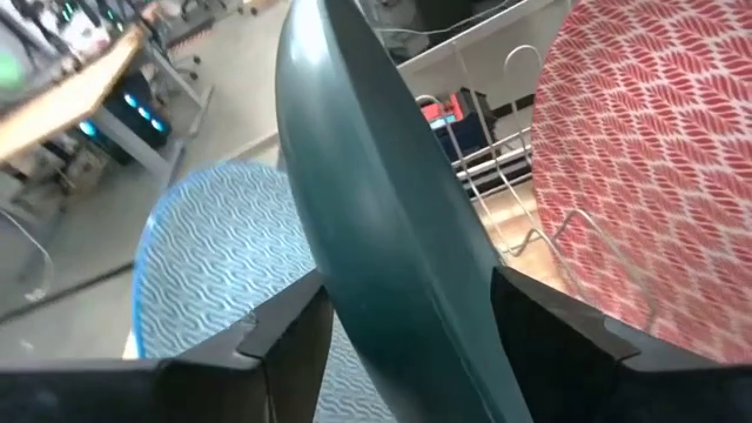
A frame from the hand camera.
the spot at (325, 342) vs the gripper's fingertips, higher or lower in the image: lower
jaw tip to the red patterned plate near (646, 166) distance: 152 mm
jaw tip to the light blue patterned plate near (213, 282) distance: 105 mm
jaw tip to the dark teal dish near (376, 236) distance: 32 mm
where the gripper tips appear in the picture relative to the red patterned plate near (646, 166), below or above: below
